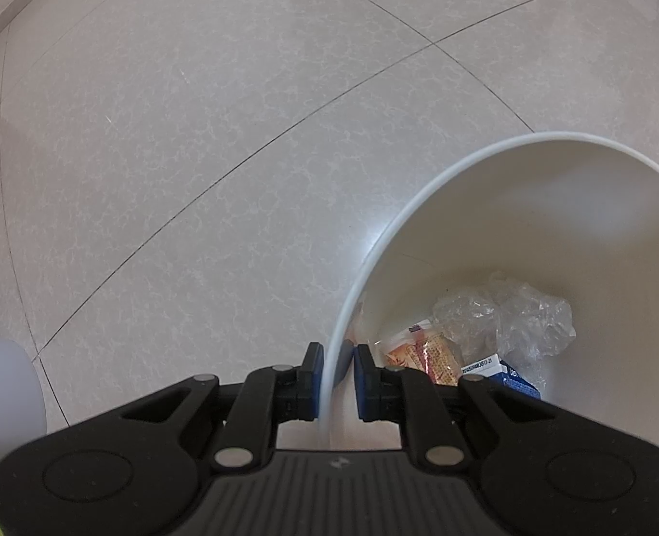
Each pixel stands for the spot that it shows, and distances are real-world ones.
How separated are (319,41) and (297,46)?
1.27 inches

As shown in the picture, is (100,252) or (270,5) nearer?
(100,252)

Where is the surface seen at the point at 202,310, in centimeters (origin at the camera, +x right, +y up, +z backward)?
(-14.4, -4.8, -39.1)

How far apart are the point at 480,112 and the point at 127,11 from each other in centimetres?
75.0

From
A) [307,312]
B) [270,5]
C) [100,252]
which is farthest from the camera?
[270,5]

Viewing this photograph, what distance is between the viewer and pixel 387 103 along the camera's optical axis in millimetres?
418

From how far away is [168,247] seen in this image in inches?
16.16

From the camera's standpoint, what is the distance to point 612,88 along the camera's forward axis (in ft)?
1.297

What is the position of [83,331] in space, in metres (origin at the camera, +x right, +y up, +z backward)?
(-0.338, -0.088, -0.404)

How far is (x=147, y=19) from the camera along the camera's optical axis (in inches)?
20.55

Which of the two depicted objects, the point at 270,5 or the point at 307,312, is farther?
the point at 270,5

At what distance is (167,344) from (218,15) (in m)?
0.539

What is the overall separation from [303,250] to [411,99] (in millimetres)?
237

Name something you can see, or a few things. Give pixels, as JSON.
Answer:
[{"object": "orange snack wrapper", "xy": [422, 354]}]

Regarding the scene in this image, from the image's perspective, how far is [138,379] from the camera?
383 millimetres

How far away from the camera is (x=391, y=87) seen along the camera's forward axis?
42.3 centimetres

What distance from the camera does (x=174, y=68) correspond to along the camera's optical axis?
474 mm

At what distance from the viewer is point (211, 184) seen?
1.379 feet
